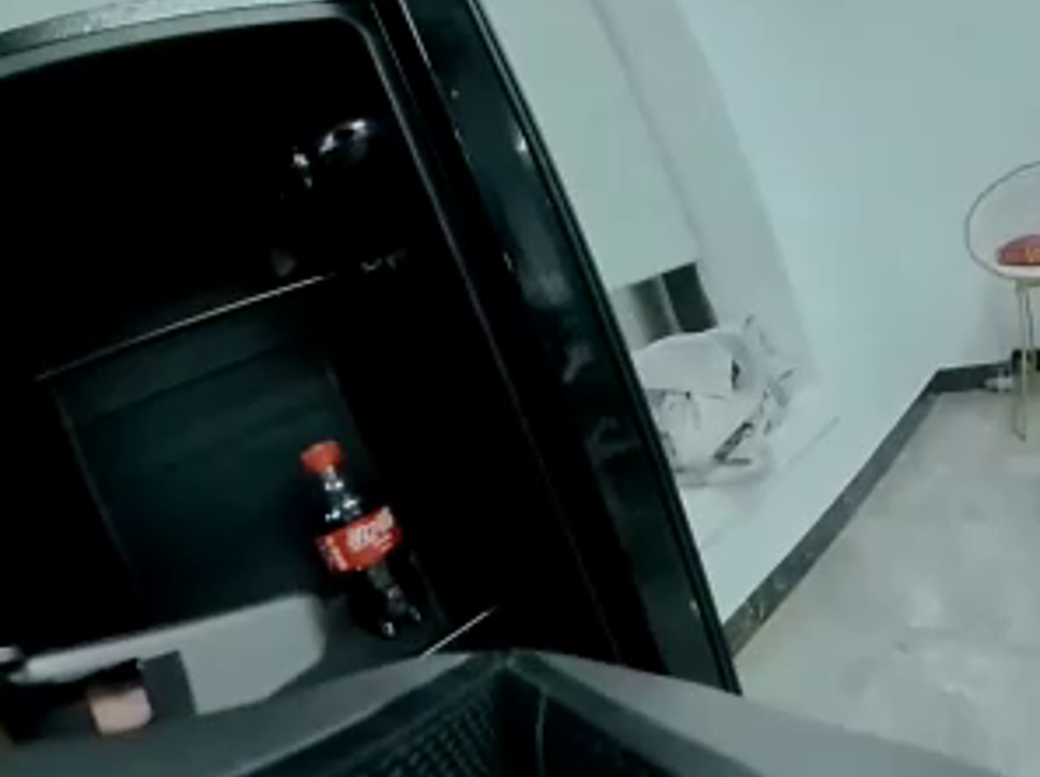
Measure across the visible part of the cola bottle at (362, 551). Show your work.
True size ≈ 15.9 cm
Edges: (327, 444), (391, 636)
Size in pixels = √((391 − 327)² + (636 − 444)²) = 202 px
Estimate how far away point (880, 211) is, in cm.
158.2
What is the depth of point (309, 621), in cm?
14.5
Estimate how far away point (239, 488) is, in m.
0.514
